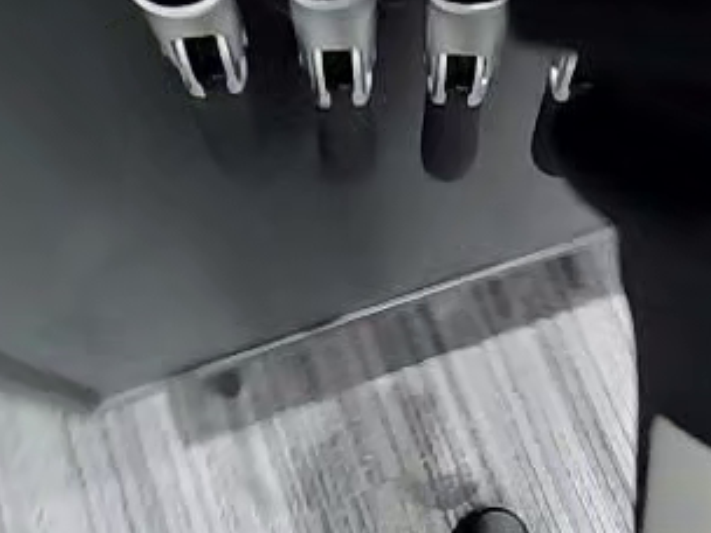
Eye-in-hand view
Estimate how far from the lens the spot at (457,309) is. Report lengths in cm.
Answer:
The camera is 65.7 centimeters from the spot at (457,309).
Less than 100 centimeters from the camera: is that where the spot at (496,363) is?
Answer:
yep
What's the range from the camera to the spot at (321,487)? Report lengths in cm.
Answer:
Roughly 61.8 centimeters.
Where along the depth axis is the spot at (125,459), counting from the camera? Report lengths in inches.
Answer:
Roughly 25.4 inches.
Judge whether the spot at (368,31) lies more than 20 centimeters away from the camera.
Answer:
nope
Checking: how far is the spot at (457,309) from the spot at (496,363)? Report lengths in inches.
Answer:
Somewhere around 2.4 inches.
